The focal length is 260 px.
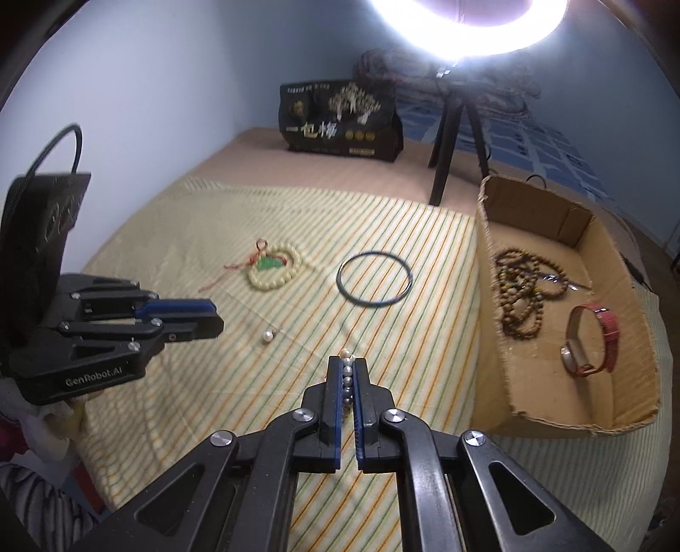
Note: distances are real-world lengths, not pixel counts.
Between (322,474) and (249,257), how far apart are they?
228mm

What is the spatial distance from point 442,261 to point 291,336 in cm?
16.2

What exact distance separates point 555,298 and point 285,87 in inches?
21.66

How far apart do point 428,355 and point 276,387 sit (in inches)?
4.63

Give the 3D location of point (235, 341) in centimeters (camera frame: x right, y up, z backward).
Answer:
(-9.2, -4.0, -21.2)

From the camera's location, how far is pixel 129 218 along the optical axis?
0.400 metres

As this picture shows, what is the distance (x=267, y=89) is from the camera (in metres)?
0.572

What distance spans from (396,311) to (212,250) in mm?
231

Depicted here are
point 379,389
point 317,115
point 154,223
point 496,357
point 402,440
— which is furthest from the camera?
point 317,115

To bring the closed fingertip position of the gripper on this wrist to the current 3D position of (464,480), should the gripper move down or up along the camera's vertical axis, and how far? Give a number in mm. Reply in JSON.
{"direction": "down", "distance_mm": 18}

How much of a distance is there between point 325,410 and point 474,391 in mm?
135

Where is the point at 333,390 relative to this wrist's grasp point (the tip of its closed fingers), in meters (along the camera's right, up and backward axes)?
(-0.004, -0.001, 0.032)

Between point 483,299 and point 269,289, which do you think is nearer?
point 483,299

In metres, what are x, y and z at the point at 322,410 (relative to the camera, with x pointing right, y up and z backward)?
(-0.007, -0.041, -0.086)

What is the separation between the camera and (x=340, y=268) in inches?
9.91

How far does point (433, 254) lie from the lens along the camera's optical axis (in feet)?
0.836

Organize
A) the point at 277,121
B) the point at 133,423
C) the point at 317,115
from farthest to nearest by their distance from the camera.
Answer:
1. the point at 277,121
2. the point at 317,115
3. the point at 133,423

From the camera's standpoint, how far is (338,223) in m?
0.298

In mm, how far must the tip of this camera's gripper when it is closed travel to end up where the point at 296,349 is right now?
83

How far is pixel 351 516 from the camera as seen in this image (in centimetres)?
12.2

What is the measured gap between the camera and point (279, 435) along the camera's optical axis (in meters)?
0.070

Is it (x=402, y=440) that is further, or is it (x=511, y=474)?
(x=402, y=440)

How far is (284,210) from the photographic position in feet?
1.078

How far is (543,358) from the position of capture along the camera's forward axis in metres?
0.165

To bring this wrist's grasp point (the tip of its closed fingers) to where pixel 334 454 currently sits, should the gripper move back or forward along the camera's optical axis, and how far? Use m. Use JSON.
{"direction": "back", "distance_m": 0.061}

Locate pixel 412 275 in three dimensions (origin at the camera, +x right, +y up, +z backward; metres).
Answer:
(0.066, 0.018, -0.238)

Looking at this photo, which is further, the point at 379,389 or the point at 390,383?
the point at 390,383
